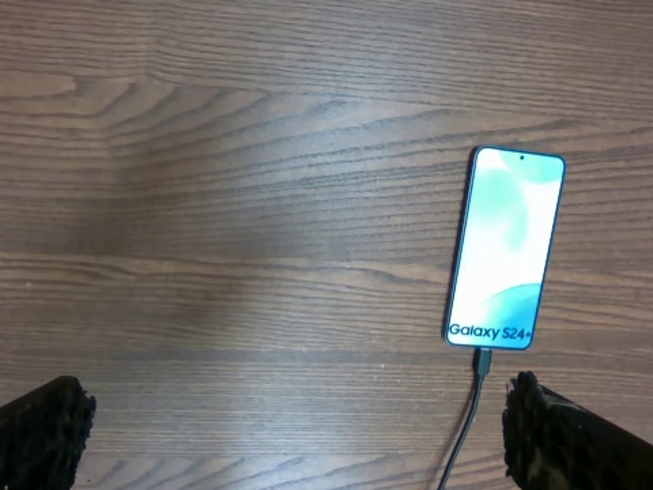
In this image, the depth of the spot at pixel [374, 253] is roughly 0.34 m.
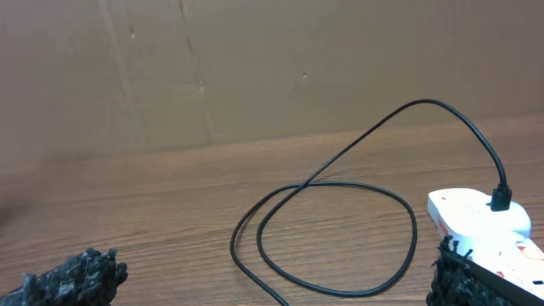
In this image, the depth of the spot at pixel [394, 247] is roughly 0.34 m.
